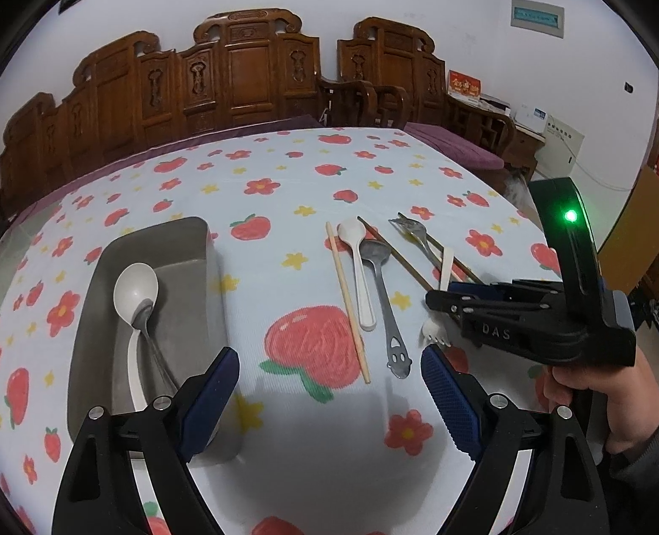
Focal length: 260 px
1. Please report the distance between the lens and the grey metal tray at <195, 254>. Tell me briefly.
Looks like 0.248 m.
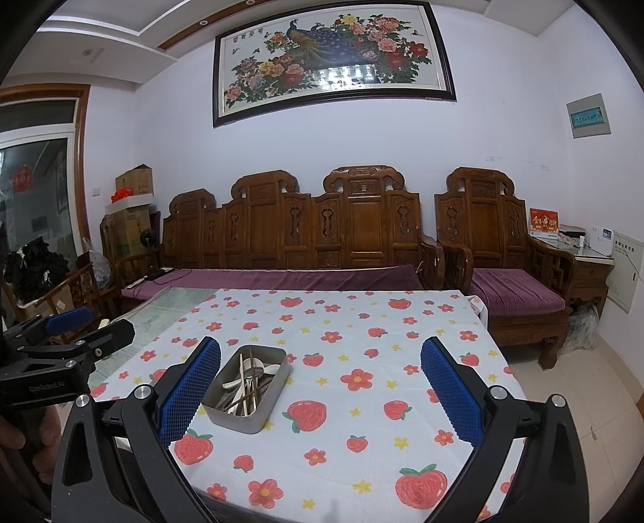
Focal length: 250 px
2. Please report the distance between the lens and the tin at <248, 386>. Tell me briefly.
Looks like 0.456 m.
